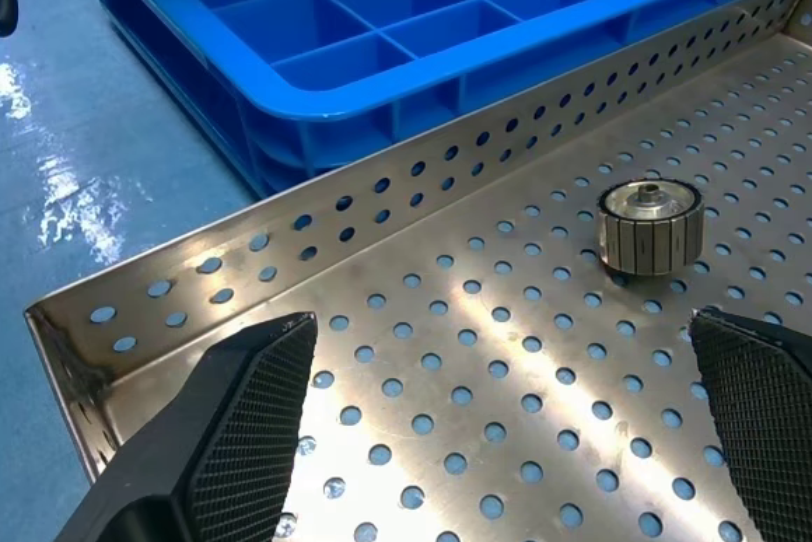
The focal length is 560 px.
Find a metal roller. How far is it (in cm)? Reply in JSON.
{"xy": [651, 217], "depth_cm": 19.4}
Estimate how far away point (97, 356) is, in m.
0.17
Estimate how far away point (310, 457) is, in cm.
16.4
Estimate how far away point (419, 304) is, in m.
0.20
